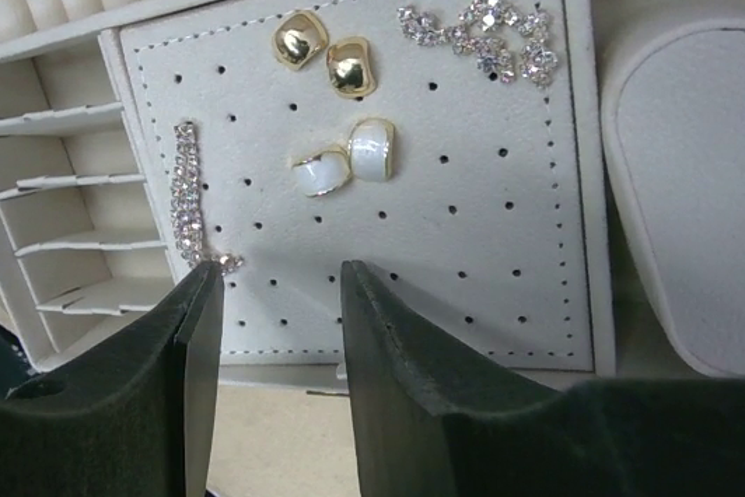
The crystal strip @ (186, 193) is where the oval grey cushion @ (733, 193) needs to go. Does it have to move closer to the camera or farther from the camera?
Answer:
farther
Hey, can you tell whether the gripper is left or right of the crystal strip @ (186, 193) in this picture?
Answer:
right
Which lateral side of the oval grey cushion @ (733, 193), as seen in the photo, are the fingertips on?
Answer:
left
